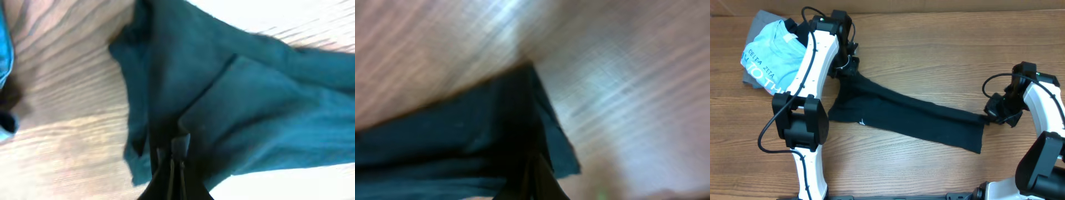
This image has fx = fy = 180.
How far off is the cloth at (233, 94) from whoever took this picture in m? No need to be exact.
=> 0.20 m
closest to cam between the surface at (261, 178) and the surface at (172, 17)?
=> the surface at (172, 17)
Tell me the distance between the surface at (42, 83) and the cloth at (233, 94). In m, please. No need to be exact.
=> 0.20 m
